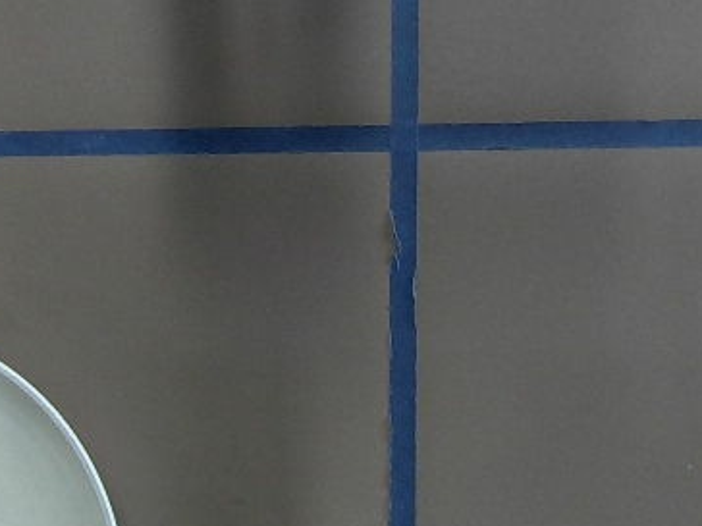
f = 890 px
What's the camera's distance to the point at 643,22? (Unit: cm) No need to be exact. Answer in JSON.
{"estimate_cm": 34}

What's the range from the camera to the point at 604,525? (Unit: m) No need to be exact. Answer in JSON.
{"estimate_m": 0.34}

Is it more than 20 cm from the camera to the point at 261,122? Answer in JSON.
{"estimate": true}

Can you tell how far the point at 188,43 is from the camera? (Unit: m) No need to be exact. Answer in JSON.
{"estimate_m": 0.34}

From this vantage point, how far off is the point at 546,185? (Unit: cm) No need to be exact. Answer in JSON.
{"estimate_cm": 34}

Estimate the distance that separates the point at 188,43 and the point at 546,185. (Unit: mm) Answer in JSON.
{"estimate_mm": 148}

